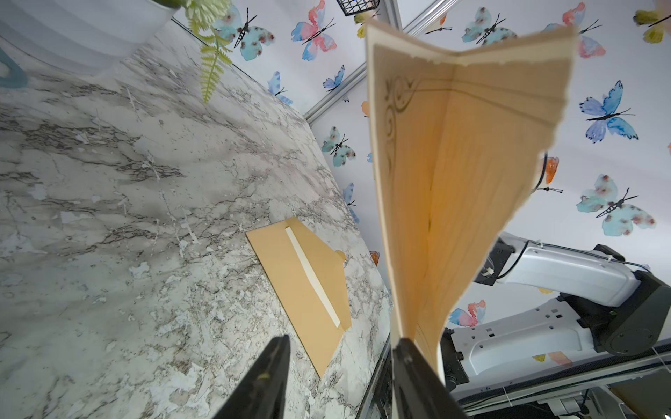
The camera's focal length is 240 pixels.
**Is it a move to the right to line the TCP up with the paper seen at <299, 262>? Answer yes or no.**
No.

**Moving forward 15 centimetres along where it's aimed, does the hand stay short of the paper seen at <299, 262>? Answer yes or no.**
Yes.

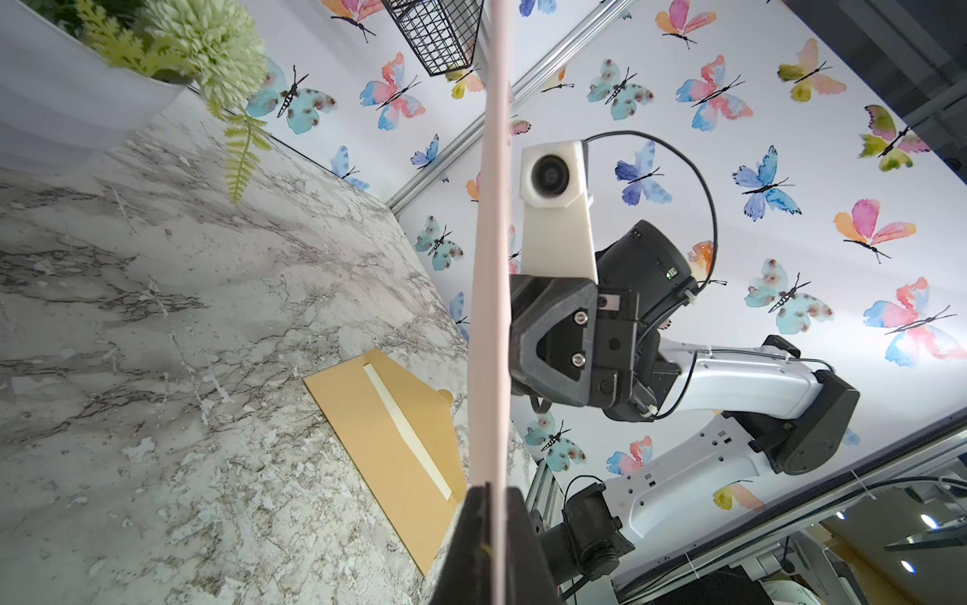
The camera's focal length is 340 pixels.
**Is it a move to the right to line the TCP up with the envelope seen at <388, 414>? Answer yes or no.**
No.

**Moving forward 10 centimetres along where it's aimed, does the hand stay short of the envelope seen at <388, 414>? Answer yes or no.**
Yes.

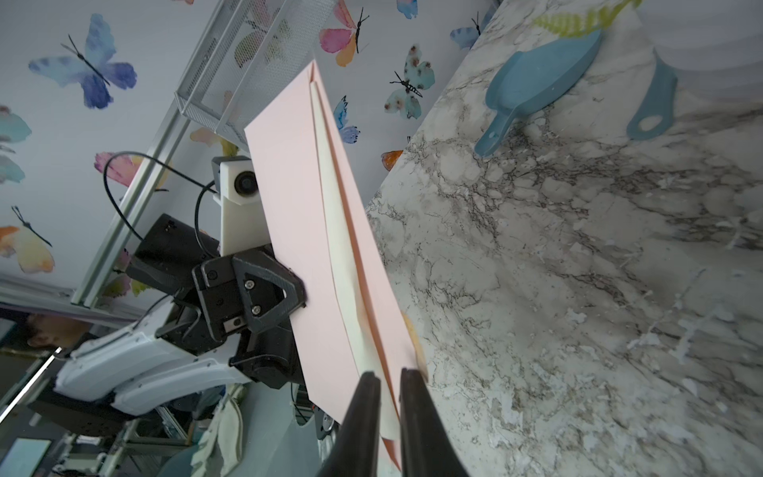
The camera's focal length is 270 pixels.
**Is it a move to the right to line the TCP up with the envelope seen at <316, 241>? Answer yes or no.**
No.

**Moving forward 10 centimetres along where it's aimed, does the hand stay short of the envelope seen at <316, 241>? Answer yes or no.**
No.

